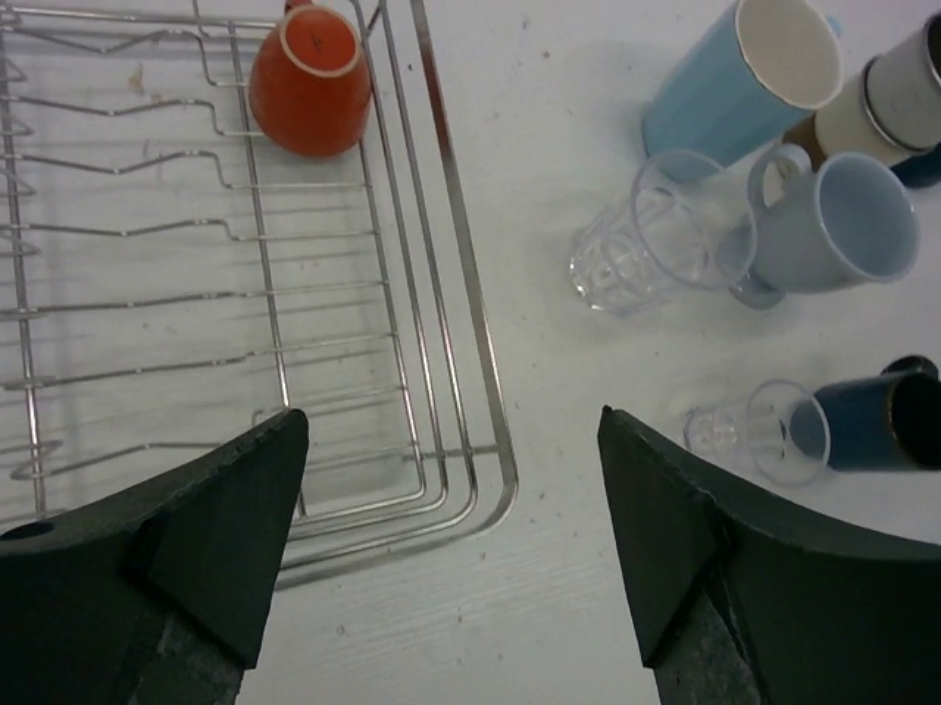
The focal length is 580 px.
Please report the distance between the fingertips and the light blue mug seen at [766, 88]. Measure in centimeters. Format: JSON
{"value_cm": 30.2}

Please report the distance between the fingertips and the dark blue mug seen at [884, 419]. Measure in centimeters. Format: JSON
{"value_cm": 32.7}

Please report the distance between the fingertips and the grey-blue cup seen at [841, 228]. Measure in centimeters. Format: JSON
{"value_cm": 37.1}

Please report the distance between the fingertips and the orange mug seen at [309, 87]. Measure in centimeters. Format: JSON
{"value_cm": 21.0}

